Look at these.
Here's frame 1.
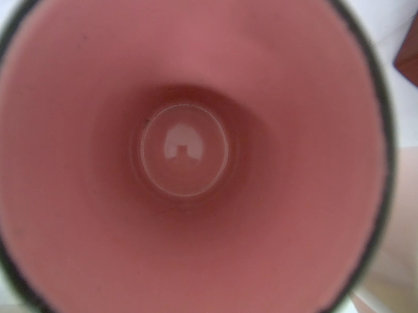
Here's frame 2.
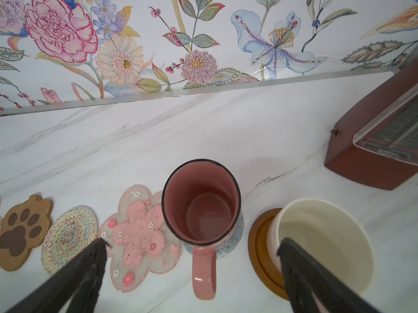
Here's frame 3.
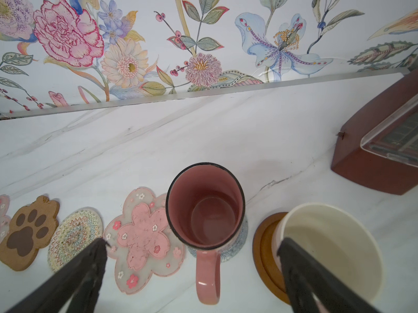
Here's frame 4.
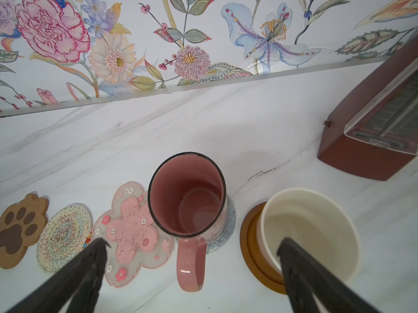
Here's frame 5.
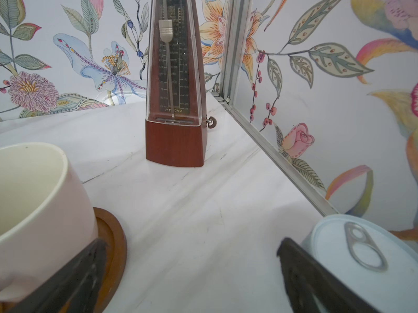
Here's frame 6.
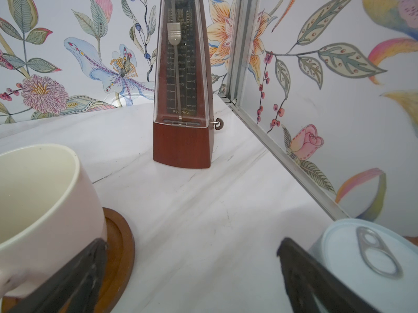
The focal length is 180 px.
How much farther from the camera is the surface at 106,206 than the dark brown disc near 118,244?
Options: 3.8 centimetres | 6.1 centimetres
3.8 centimetres
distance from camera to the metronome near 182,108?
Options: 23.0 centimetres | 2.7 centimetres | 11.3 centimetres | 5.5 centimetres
23.0 centimetres
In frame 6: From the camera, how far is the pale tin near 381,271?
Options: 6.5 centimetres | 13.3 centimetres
13.3 centimetres
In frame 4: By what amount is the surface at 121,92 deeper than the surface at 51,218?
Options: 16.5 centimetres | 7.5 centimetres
16.5 centimetres
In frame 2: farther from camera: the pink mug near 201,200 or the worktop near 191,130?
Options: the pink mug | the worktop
the worktop
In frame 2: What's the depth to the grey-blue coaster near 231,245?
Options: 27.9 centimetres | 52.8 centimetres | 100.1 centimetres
27.9 centimetres
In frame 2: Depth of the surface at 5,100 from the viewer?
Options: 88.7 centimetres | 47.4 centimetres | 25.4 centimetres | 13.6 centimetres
47.4 centimetres
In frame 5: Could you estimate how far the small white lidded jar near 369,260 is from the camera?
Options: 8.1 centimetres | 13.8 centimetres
13.8 centimetres
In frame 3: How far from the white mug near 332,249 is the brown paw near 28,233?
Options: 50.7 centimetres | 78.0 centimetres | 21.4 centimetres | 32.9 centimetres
50.7 centimetres
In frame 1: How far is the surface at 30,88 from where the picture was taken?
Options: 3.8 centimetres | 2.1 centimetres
3.8 centimetres
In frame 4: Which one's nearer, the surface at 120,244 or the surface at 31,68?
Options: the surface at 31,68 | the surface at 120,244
the surface at 120,244
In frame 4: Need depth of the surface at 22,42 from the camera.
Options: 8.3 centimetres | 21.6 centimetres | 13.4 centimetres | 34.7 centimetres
34.7 centimetres
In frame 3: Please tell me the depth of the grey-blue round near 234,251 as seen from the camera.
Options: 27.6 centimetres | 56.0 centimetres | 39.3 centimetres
27.6 centimetres
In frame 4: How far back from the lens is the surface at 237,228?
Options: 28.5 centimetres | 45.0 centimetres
28.5 centimetres
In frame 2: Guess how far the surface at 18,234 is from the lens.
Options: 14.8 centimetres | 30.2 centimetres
30.2 centimetres
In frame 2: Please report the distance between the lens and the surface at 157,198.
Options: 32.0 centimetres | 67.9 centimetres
32.0 centimetres
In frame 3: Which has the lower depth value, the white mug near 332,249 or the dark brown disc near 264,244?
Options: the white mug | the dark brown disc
the white mug
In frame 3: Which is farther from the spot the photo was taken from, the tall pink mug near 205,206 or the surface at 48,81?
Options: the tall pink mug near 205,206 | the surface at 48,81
the surface at 48,81
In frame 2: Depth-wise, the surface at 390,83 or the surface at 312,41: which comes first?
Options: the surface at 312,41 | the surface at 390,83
the surface at 390,83
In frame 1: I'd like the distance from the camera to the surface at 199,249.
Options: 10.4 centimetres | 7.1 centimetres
7.1 centimetres
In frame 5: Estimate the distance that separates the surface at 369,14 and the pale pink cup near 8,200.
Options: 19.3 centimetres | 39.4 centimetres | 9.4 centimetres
39.4 centimetres
